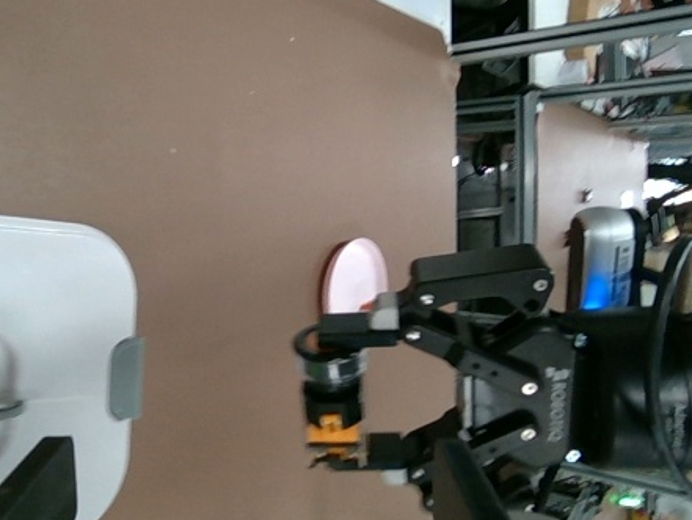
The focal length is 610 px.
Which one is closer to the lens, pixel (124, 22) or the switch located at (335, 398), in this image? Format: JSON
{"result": "switch located at (335, 398)"}

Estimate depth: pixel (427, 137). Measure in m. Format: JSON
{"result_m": 1.272}

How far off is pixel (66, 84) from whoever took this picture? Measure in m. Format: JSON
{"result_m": 0.571}

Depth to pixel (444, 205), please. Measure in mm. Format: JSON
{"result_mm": 1359}

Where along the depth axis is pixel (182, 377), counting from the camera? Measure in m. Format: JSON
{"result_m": 0.724}

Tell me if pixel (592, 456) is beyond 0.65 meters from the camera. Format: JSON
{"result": false}

